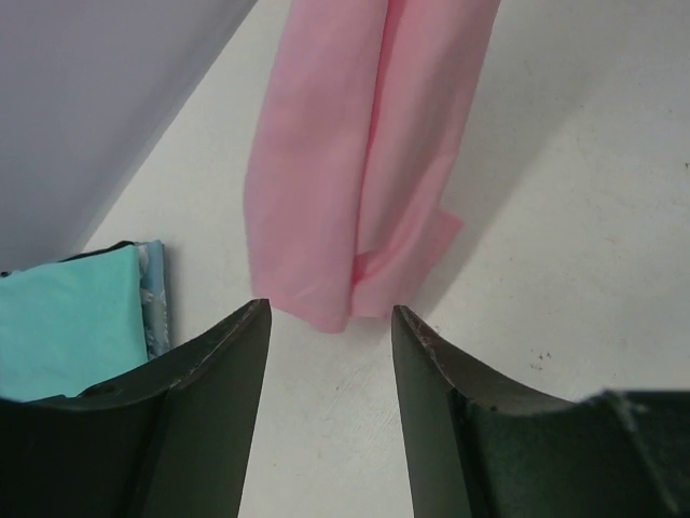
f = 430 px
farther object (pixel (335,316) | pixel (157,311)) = pixel (157,311)
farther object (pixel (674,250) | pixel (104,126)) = pixel (104,126)
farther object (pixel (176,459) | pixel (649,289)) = pixel (649,289)
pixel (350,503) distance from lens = 437mm
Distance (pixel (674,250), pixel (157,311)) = 557mm
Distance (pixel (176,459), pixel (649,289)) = 459mm
